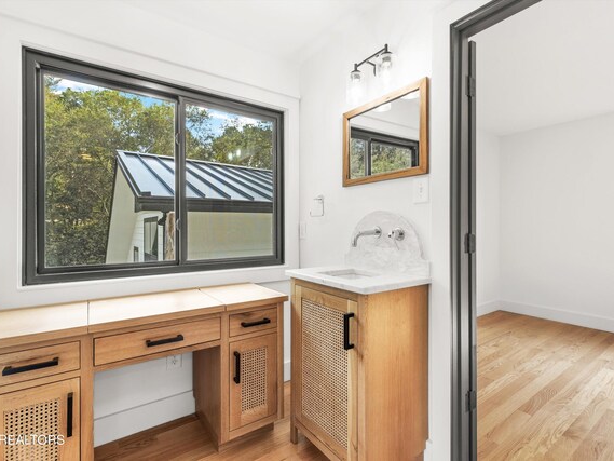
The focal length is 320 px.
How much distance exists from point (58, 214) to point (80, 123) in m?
0.56

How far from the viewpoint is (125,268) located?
6.87ft

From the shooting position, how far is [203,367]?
2.04m

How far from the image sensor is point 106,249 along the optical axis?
2.05m

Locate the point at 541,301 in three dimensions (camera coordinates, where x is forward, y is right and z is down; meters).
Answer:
(4.21, 3.08, 0.94)

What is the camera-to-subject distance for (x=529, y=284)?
4.33 metres

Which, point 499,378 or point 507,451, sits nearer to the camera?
point 507,451

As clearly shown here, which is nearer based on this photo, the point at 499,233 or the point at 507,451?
the point at 507,451

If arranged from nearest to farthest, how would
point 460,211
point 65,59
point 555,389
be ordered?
point 460,211 → point 65,59 → point 555,389

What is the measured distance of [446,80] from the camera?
1568mm

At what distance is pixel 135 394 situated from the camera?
6.63 feet

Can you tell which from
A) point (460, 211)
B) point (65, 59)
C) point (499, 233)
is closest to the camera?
point (460, 211)

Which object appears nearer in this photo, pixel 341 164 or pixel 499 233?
pixel 341 164

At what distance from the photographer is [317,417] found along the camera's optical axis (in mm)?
1722

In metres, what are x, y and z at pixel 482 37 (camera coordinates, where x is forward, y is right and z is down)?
(2.33, 1.28, -1.40)

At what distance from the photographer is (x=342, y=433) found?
156cm

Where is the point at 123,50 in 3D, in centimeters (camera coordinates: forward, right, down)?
(200, -112, -110)

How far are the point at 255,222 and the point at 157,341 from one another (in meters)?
1.24

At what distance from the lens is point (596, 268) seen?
374 cm

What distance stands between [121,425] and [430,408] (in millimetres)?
1783

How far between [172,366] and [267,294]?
2.67 feet

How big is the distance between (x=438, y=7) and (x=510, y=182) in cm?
363

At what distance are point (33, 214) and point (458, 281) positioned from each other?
7.46ft
